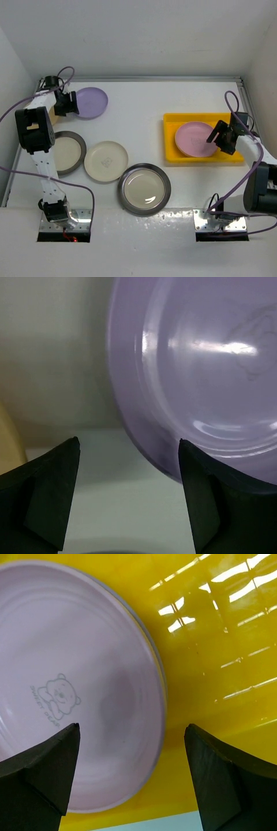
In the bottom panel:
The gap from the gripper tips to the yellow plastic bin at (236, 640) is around 9.9 cm.
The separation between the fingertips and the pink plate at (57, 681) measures 7.8 cm.
